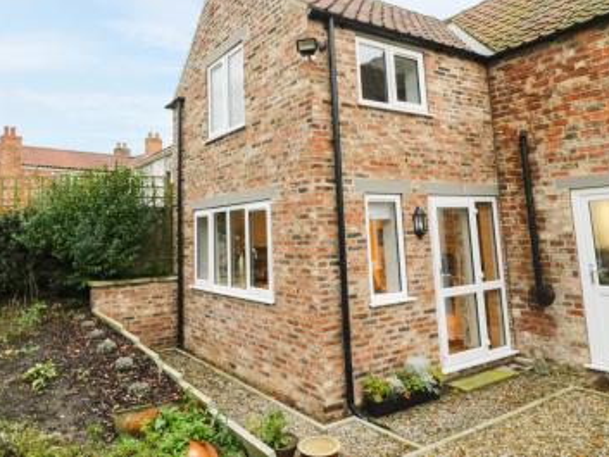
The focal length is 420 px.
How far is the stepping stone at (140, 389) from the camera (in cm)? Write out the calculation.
Edges: (127, 388), (150, 388)
Physical span ≈ 32.5 cm
Span in pixels = 150 - 127 = 23 px
Depth = focal length × physical span / span in pixels = 420 × 32.5 / 23 = 593.5 cm
